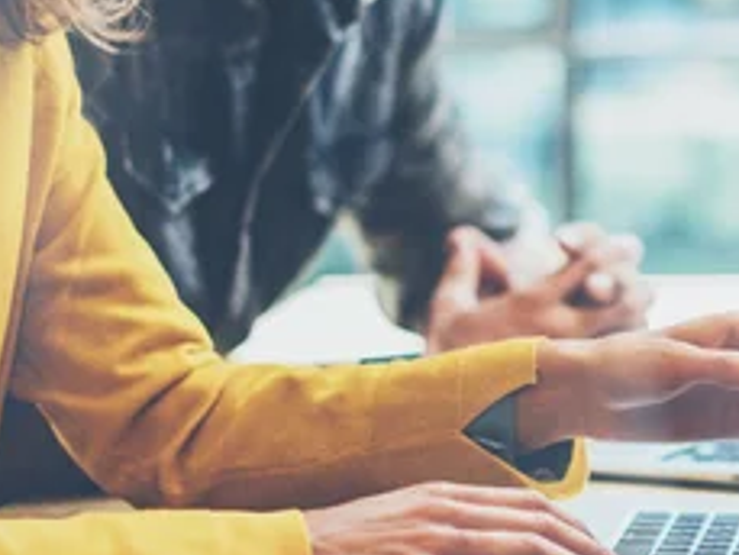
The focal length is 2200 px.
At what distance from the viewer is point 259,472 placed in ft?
4.19

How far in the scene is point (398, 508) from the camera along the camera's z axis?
1.07m

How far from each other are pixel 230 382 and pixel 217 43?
1.57ft

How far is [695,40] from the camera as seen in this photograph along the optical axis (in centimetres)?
401

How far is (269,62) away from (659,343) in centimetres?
64

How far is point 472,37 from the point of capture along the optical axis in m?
3.96

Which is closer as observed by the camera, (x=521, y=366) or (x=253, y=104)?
(x=521, y=366)

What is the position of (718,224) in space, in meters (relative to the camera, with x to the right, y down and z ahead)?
(0.65, -0.10, 4.07)

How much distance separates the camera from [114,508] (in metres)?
1.33

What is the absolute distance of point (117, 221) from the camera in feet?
4.44

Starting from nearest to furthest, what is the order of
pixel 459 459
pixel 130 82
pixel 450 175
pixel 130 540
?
pixel 130 540
pixel 459 459
pixel 130 82
pixel 450 175

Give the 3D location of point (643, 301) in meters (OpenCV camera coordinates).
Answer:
(0.21, 0.02, 1.69)

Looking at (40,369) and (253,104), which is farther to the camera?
(253,104)

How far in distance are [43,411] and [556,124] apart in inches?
107

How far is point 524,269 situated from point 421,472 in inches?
27.3

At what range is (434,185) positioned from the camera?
2.02 meters

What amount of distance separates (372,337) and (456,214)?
0.46 ft

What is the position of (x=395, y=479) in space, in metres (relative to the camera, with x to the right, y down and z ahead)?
(0.01, 0.11, 1.24)

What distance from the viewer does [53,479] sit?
1415mm

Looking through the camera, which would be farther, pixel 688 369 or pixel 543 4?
pixel 543 4

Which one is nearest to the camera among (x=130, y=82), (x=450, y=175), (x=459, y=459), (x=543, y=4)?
(x=459, y=459)

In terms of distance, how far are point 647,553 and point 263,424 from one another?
0.26 m

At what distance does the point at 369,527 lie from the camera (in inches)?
41.5
